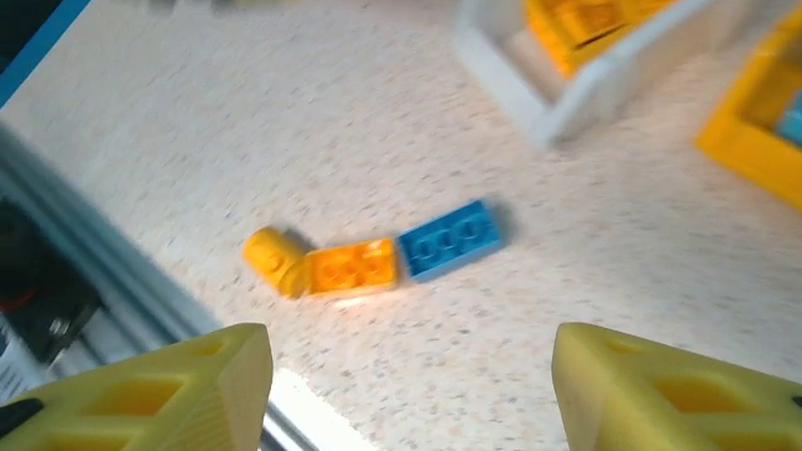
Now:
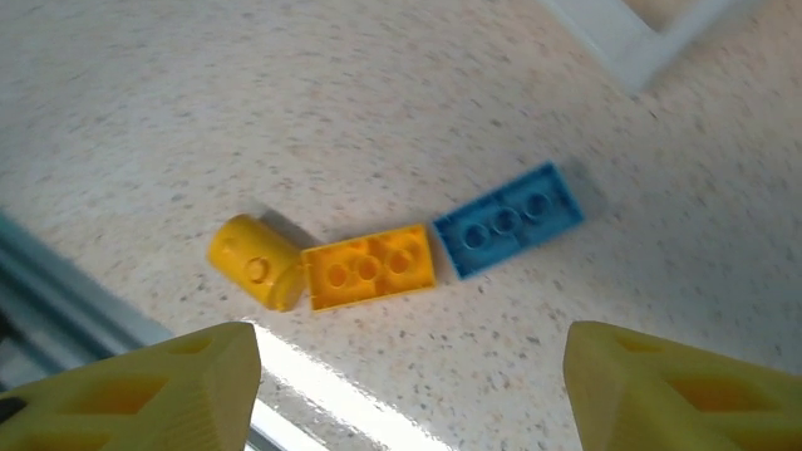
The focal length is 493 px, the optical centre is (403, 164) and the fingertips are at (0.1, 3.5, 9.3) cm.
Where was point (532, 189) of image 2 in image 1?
[468, 218]
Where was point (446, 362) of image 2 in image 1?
[400, 344]
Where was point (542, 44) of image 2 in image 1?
[493, 119]
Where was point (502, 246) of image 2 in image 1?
[443, 257]
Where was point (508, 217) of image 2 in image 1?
[448, 236]
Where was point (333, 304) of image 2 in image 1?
[323, 292]
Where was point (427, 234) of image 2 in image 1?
[393, 246]
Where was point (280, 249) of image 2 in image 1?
[292, 252]
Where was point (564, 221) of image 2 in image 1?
[487, 242]
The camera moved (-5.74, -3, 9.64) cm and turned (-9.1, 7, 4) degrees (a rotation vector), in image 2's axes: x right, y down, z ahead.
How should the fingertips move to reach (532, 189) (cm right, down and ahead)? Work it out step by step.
Match in image 1: (468, 218)
Lens distortion: small
Corrected for the turn = (468, 218) rotated by (9.1, -7, -4) degrees = (408, 137)
Shift in x = 408 - 532 = -124 px
Pixels from centre = 408 - 403 = 5 px
Depth = (focal length * move right - pixels from centre * move ahead) / shift = (493 * (-5.74) - 5 * 9.64) / (-124) = (-2829.82 - 48.2) / (-124) = -2878.02 / (-124) = 23.2 cm
Right of the camera = (x - centre x) * depth / focal length = (532 - 403) * 23.2 / 493 = 6.1 cm
Down from the camera = (y - centre y) * depth / focal length = (189 - 164) * 23.2 / 493 = 1.2 cm
Offset = (right, down, depth) - fingertips = (6.1, 1.2, 23.2) - (0.1, 3.5, 9.3) = (6.0, -2.3, 13.9) cm
Would closing now pinch that exact spot? no
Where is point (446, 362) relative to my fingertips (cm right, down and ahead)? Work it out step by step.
Match in image 1: (400, 344)
Lens distortion: small
Corrected for the turn = (400, 344) rotated by (9.1, -7, -4) degrees = (350, 262)
Shift in y = 262 - 362 = -100 px
Pixels from centre = 262 - 164 = 98 px
Depth = (focal length * move down - pixels from centre * move ahead) / shift = (493 * (-3) - 98 * 9.64) / (-100) = (-1479 - 944.72) / (-100) = -2423.72 / (-100) = 24.2 cm
Right of the camera = (x - centre x) * depth / focal length = (446 - 403) * 24.2 / 493 = 2.1 cm
Down from the camera = (y - centre y) * depth / focal length = (362 - 164) * 24.2 / 493 = 9.7 cm
Offset = (right, down, depth) - fingertips = (2.1, 9.7, 24.2) - (0.1, 3.5, 9.3) = (2.0, 6.2, 14.9) cm
Would closing now pinch that exact spot? no
